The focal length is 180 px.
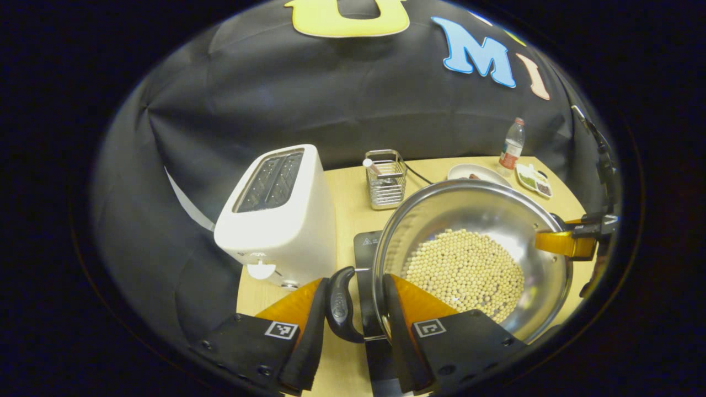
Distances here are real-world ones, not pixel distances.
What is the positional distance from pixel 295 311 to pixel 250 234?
4.02 inches

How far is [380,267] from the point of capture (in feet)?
0.463

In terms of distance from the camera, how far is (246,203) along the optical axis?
0.665ft

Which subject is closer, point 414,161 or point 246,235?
point 246,235

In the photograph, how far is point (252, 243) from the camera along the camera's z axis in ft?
0.474

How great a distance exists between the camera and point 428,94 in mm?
359

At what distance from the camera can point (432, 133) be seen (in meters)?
0.459

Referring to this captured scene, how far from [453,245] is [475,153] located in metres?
0.530

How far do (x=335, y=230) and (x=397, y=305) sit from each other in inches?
10.49

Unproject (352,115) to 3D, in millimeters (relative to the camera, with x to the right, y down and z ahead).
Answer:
(0, -243, 398)

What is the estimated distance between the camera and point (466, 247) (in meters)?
0.204

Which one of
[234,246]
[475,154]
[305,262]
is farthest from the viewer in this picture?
[475,154]

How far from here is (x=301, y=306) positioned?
9.2 cm

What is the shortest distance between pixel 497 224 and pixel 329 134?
44.0cm

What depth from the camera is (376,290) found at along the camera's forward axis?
0.123 meters

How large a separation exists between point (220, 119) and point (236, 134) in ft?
0.246

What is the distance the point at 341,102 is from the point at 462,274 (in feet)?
1.492

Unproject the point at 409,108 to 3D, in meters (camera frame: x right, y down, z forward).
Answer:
(0.151, -0.278, 0.393)

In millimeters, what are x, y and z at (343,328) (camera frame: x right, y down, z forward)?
(-6, 98, 89)

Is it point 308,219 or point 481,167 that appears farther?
point 481,167

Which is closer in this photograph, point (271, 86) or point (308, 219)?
point (308, 219)

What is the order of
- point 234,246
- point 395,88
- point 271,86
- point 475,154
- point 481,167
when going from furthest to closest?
point 475,154
point 481,167
point 395,88
point 271,86
point 234,246

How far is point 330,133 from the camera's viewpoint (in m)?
0.431
